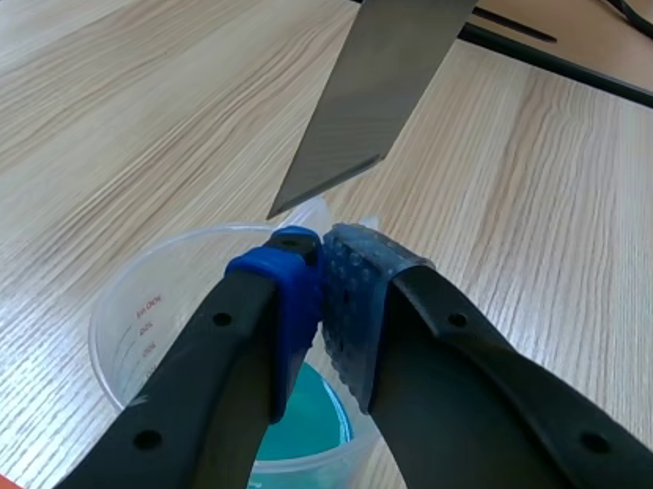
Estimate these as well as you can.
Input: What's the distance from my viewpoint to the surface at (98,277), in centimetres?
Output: 29.1cm
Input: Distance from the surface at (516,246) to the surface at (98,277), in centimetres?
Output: 24.4cm
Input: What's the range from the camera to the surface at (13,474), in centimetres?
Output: 21.8cm
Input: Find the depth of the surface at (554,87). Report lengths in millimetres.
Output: 566mm
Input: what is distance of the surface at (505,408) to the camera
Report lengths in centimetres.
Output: 7.4cm
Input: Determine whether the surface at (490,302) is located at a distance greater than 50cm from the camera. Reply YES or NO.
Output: NO
